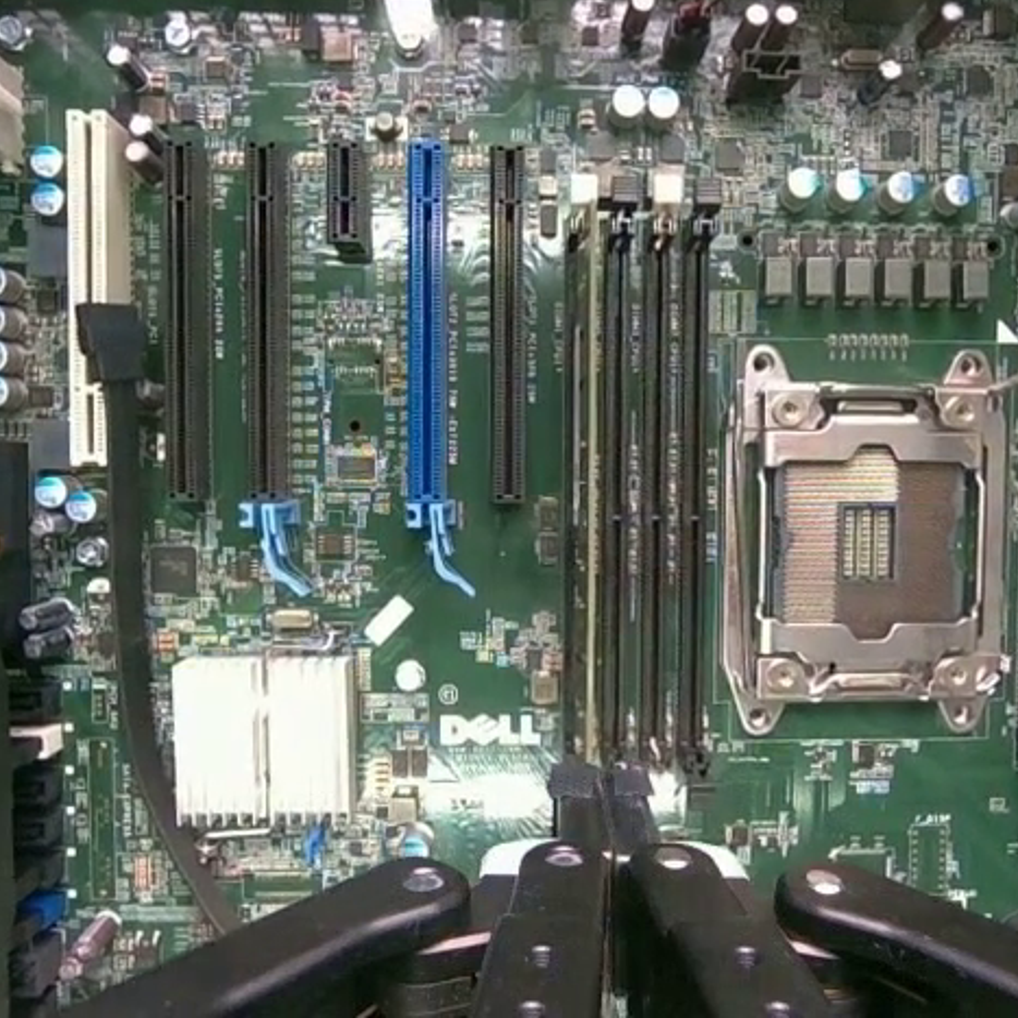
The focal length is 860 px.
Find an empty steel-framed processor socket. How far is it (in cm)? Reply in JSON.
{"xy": [864, 541], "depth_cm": 22.7}
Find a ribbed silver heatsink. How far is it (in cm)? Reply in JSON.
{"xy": [262, 733], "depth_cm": 21.6}
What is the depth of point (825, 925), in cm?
9.4
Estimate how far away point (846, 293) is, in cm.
22.1
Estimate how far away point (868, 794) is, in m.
0.233
